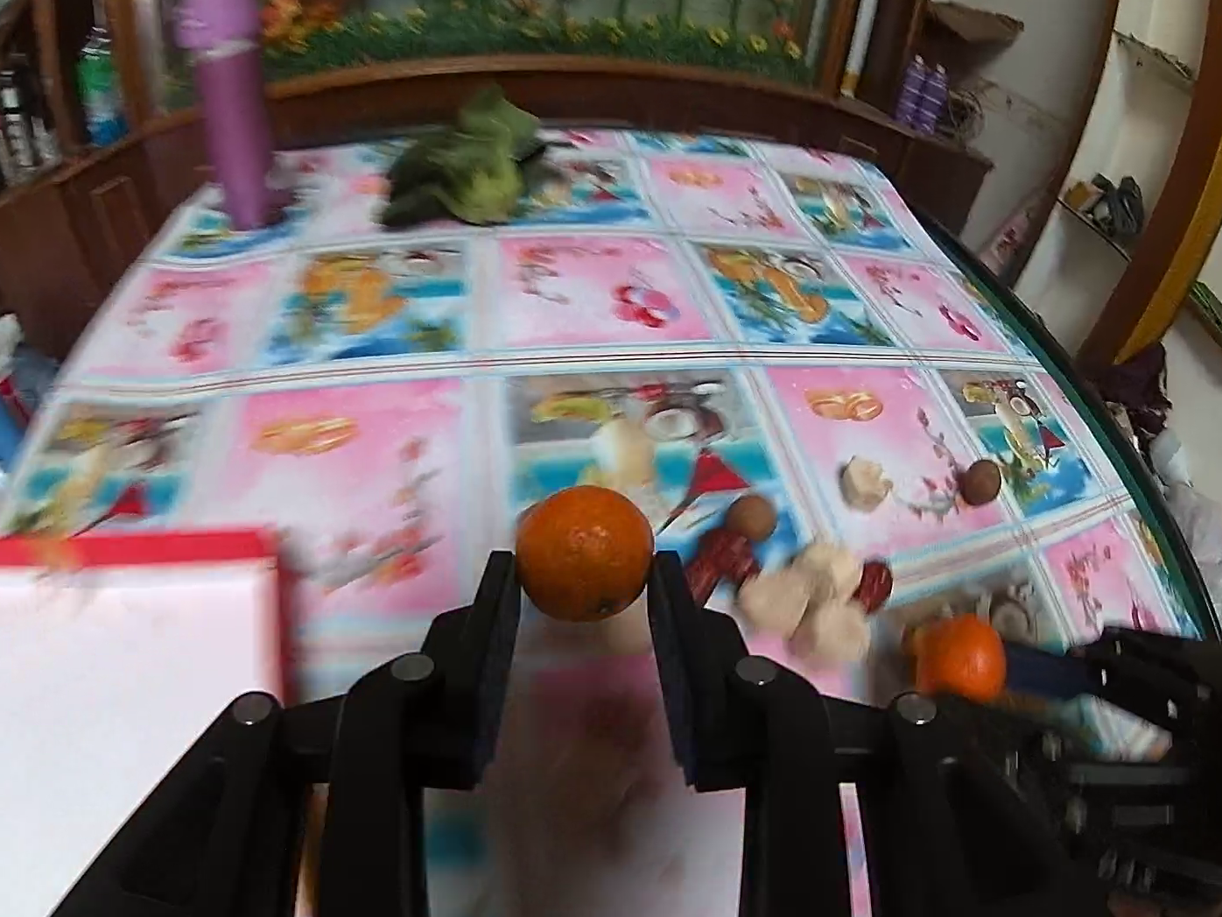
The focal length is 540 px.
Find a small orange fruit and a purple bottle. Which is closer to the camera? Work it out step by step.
Small orange fruit: pixel (583, 542), depth ≈ 11.3 cm
Purple bottle: pixel (247, 162), depth ≈ 34.1 cm
Depths: 11.3 < 34.1
Closer to the camera: small orange fruit
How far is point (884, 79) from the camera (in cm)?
113.1
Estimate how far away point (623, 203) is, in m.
0.43
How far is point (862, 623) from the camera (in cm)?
16.9
